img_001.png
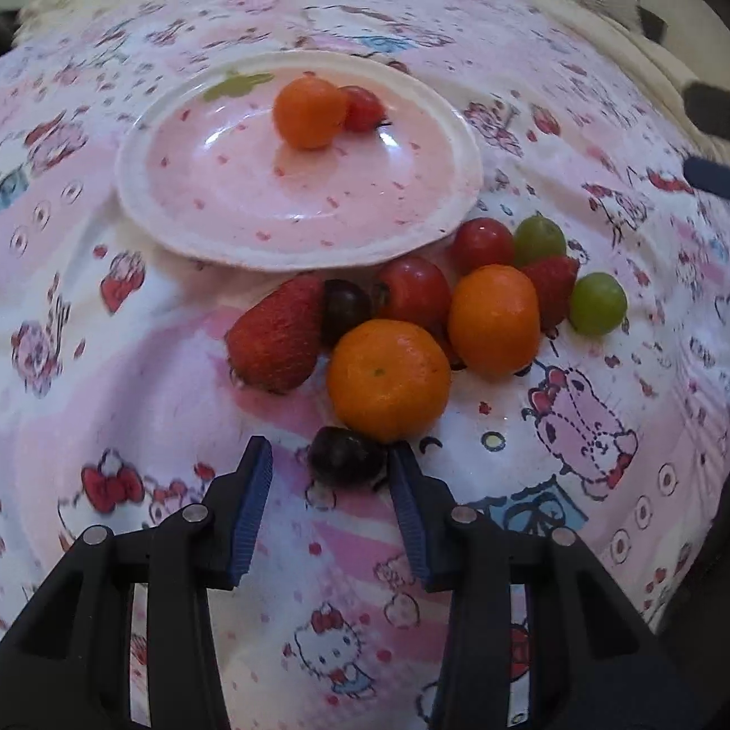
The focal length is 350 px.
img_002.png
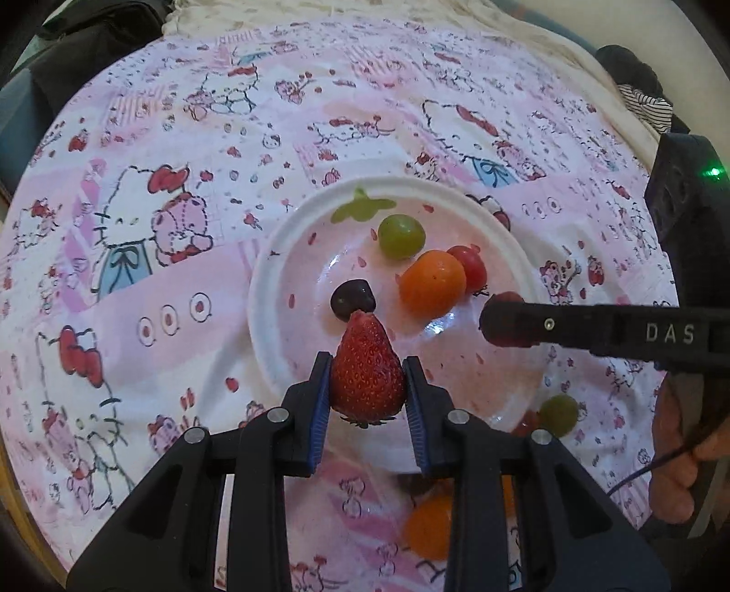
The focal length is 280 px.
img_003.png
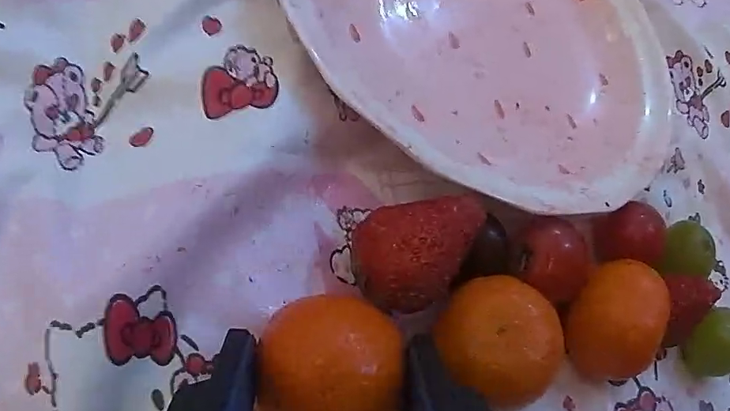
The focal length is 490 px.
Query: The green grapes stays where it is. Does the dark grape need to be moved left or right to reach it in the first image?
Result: right
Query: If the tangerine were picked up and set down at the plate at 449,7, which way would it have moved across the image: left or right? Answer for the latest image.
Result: right
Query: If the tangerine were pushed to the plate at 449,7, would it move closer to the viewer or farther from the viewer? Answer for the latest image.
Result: farther
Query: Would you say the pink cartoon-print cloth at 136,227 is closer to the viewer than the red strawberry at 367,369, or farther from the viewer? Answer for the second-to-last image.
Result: farther
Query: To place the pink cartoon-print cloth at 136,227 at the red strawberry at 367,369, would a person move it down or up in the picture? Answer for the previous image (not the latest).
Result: down
